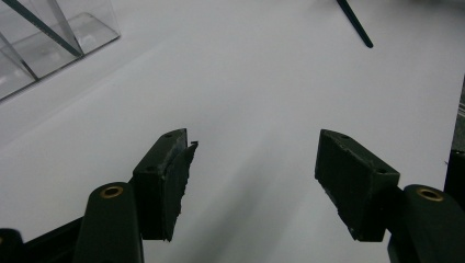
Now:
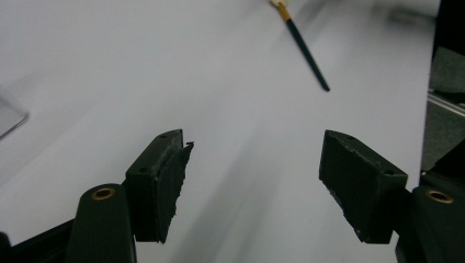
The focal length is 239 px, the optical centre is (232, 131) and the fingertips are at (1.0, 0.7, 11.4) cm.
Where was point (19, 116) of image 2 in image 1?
[113, 35]
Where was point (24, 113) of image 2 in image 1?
[118, 33]
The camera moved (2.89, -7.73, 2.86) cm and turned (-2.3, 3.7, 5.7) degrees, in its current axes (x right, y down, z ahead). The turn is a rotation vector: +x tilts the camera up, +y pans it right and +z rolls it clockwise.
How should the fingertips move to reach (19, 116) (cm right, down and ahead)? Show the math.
Same point in image 1: (113, 35)
Lens distortion: small
With the camera's turn undone = (113, 35) rotated by (2.3, -3.7, -5.7) degrees = (81, 34)
Shift in y = 34 - 116 = -82 px
Pixels from centre = 34 - 131 = -97 px
Depth = (focal length * move down - pixels from centre * move ahead) / shift = (239 * (-7.73) - (-97) * 2.86) / (-82) = (-1847.47 - (-277.42)) / (-82) = -1570.05 / (-82) = 19.1 cm
Right of the camera: about -17.3 cm
Down from the camera: about -1.2 cm
From the fingertips = (right, down, depth) - fingertips = (-17.3, -1.2, 19.1) - (1.0, 0.7, 11.4) = (-18.3, -1.9, 7.7) cm
Between the fingers? no
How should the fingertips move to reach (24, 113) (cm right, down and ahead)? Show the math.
Same point in image 1: (118, 33)
Lens distortion: small
With the camera's turn undone = (118, 33) rotated by (2.3, -3.7, -5.7) degrees = (86, 31)
Shift in y = 31 - 113 = -82 px
Pixels from centre = 31 - 131 = -100 px
Depth = (focal length * move down - pixels from centre * move ahead) / shift = (239 * (-7.73) - (-100) * 2.86) / (-82) = (-1847.47 - (-286)) / (-82) = -1561.47 / (-82) = 19.0 cm
Right of the camera: about -16.7 cm
Down from the camera: about -1.5 cm
From the fingertips = (right, down, depth) - fingertips = (-16.7, -1.5, 19.0) - (1.0, 0.7, 11.4) = (-17.7, -2.2, 7.6) cm
Between the fingers? no
